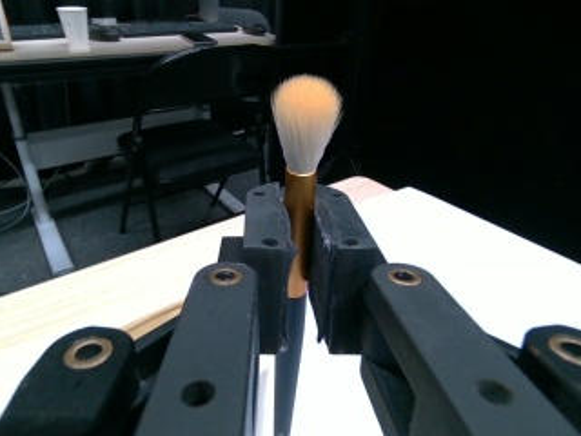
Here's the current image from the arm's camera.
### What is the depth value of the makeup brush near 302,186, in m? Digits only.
0.098

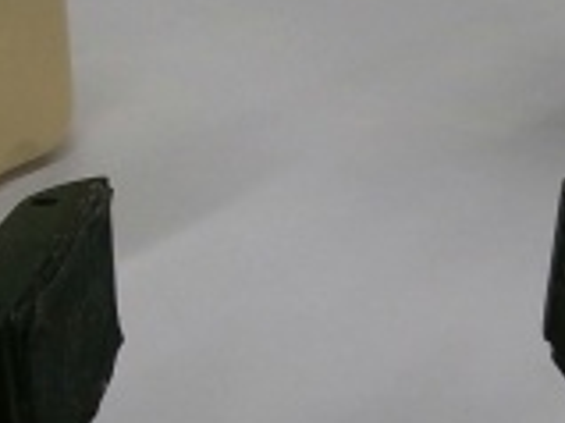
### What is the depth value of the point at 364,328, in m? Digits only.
0.213

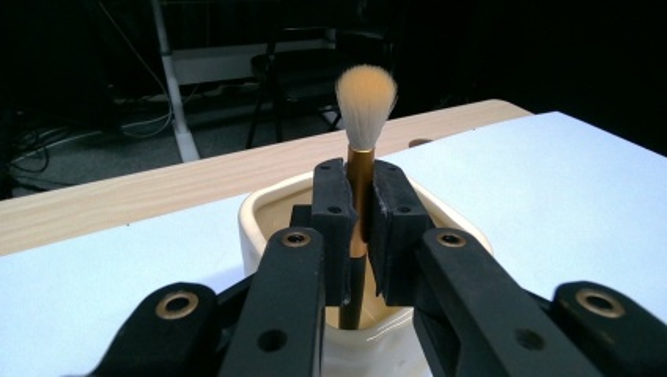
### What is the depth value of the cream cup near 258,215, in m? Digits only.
0.147

